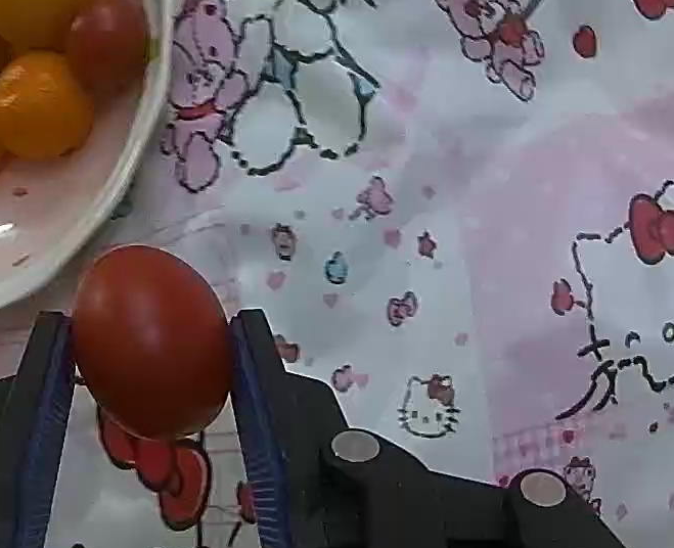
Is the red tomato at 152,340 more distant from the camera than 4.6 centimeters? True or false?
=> True.
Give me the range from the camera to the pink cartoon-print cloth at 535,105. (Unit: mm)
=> 184 millimeters.
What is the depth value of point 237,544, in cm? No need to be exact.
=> 18 centimeters.
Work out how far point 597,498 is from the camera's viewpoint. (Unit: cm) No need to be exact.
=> 15 centimeters.
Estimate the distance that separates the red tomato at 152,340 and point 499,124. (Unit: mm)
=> 127 millimeters.
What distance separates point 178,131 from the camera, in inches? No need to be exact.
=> 8 inches.
